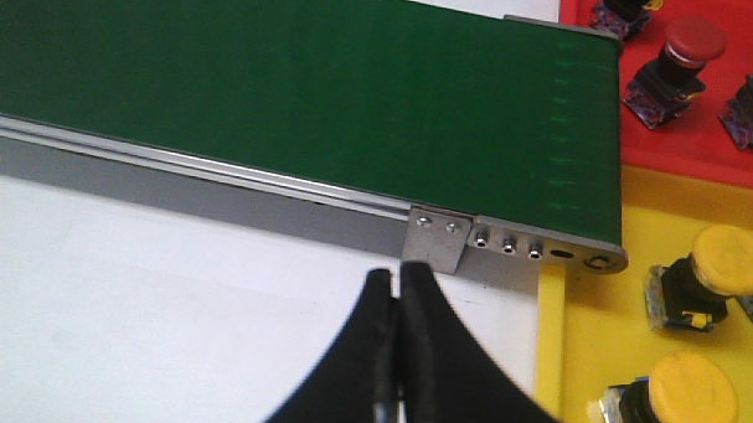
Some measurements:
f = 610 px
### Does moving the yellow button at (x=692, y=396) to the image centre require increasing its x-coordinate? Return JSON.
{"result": "no"}

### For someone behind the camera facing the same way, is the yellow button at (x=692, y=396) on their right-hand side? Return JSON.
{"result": "yes"}

